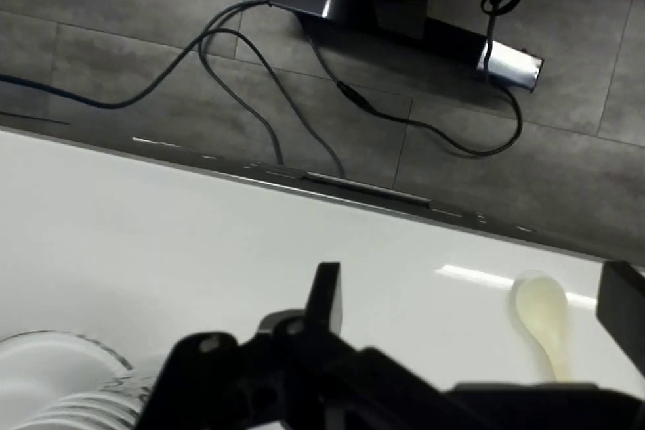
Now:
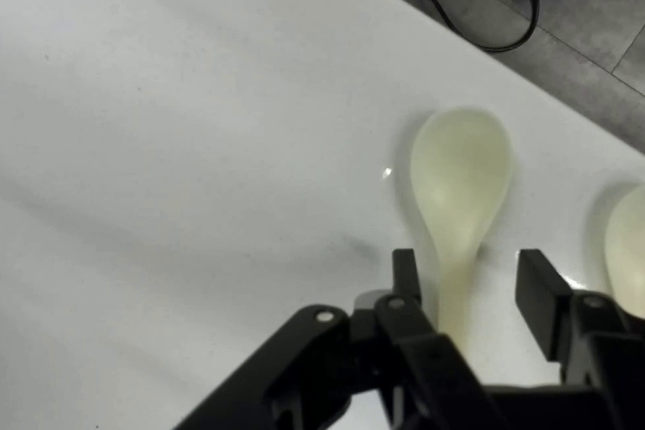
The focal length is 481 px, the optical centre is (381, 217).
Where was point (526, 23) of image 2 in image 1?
[514, 122]
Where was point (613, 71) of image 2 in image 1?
[597, 134]
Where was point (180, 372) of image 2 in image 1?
out of view
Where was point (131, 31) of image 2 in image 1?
[367, 289]
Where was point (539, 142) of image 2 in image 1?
[577, 278]
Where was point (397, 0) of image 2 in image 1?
[486, 237]
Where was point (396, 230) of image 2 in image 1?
[521, 343]
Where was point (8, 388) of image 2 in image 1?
out of view
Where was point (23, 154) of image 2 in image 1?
hidden
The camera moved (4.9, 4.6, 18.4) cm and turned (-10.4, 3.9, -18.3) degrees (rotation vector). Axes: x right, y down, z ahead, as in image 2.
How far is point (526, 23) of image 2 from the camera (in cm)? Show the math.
In image 1: (514, 122)
Lens distortion: small
Without the rotation = (514, 122) rotated by (10.4, -3.9, 18.3) degrees = (523, 75)
Parallax in y = 75 - 23 = 52 px
Pixels from centre = 75 - 217 = -142 px
Depth = (focal length × move down - pixels from centre × move ahead) / parallax = (481 × 4.6 - (-142) × 18.4) / 52 = (2212.6 - (-2612.8)) / 52 = 4825.4 / 52 = 92.8 cm
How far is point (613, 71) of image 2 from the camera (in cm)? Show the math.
In image 1: (597, 134)
Lens distortion: small
Without the rotation = (597, 134) rotated by (10.4, -3.9, 18.3) degrees = (595, 115)
Parallax in y = 115 - 71 = 44 px
Pixels from centre = 115 - 217 = -102 px
Depth = (focal length × move down - pixels from centre × move ahead) / parallax = (481 × 4.6 - (-102) × 18.4) / 44 = (2212.6 - (-1876.8)) / 44 = 4089.4 / 44 = 92.9 cm
